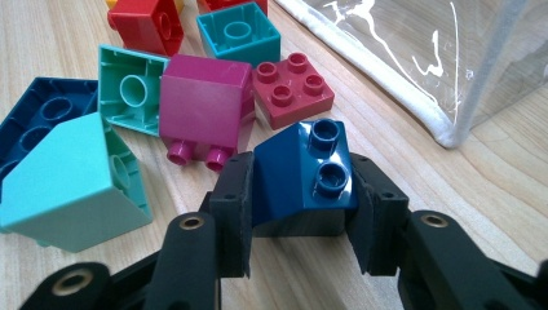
What is the distance between the camera and the magenta brick at column 203, row 107? Reply in plain English.
Answer:
103 mm or so.
Estimate depth: the point at column 215, row 133. Reply in plain English.
Answer:
Depth: 105 mm.
distance from camera to the point at column 339, row 247? Reply in plain English.
Answer:
Depth: 102 mm.
Check the photo: how much farther is the point at column 188, row 88 than the point at column 18, row 227? Reply in plain English.
Answer:
The point at column 188, row 88 is farther by 25 mm.
Quick one: depth of the point at column 109, row 29? Reply in plain English.
Answer:
I'd say 169 mm.
does the point at column 305, row 25 sit further than 270 mm away from the lens
Answer:
No.
